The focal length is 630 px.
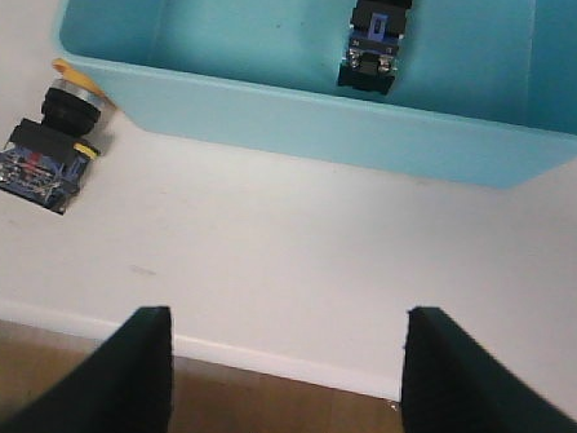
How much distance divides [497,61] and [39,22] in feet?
0.892

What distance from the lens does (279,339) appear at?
34.1 centimetres

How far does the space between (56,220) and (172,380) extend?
260 mm

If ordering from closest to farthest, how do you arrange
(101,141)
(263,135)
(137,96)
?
(137,96) < (263,135) < (101,141)

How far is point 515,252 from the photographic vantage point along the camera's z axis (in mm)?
350

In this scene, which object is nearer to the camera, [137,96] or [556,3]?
[137,96]

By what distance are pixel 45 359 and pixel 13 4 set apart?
0.767m

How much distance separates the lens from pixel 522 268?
0.348m

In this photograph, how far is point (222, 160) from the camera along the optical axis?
14.21 inches

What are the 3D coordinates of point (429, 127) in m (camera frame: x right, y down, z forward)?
(0.060, -0.038, 0.272)

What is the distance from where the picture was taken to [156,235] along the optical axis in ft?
1.153

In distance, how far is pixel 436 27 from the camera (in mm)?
379

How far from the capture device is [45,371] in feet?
3.338

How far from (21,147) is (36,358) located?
787 millimetres

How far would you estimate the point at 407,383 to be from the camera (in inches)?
4.46

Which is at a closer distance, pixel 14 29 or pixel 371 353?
pixel 371 353

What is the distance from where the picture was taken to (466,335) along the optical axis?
0.103 m

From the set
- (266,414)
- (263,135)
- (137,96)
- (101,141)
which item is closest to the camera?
(137,96)

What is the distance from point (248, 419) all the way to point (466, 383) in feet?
3.269

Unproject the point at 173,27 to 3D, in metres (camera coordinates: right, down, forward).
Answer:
(-0.068, -0.112, 0.375)

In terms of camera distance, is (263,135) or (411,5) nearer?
(263,135)

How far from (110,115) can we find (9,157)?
0.061 metres

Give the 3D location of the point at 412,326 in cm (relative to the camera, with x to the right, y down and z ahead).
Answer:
(2.1, 1.9, 10.9)
